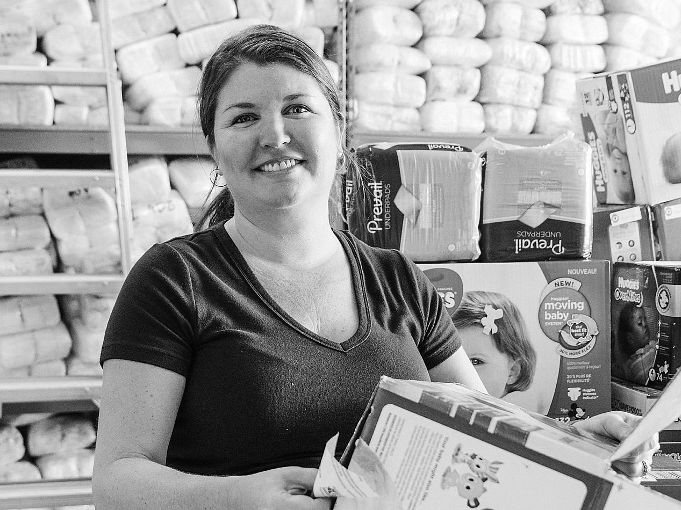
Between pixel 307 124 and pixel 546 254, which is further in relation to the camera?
pixel 546 254

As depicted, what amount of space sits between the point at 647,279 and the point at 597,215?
0.94 feet

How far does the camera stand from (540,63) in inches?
99.3

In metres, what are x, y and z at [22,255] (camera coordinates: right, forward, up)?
(-0.82, 2.06, 0.00)

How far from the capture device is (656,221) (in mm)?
1966

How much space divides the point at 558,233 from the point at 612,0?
1.19 metres

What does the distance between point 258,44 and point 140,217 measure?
3.75 ft

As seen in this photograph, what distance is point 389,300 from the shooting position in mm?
1191

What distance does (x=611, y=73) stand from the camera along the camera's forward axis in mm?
1951

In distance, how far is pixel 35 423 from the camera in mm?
2190

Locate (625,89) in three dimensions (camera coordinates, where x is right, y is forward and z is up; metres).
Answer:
(0.66, 1.93, 0.38)

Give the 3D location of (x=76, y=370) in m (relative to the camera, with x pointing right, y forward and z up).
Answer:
(-0.70, 2.12, -0.30)

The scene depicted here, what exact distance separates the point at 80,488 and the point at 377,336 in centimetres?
109

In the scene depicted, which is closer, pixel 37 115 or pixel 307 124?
pixel 307 124

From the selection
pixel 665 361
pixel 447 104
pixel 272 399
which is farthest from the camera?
pixel 447 104

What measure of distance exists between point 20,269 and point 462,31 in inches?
55.9

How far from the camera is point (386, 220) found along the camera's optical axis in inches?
68.9

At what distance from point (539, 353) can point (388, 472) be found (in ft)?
3.86

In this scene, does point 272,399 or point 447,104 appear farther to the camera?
point 447,104

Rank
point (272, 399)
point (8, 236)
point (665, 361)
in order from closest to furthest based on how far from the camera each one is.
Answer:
1. point (272, 399)
2. point (665, 361)
3. point (8, 236)

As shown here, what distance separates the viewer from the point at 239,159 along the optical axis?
1.07 meters

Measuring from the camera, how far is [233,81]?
1101mm

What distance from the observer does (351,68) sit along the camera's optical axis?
2333 millimetres
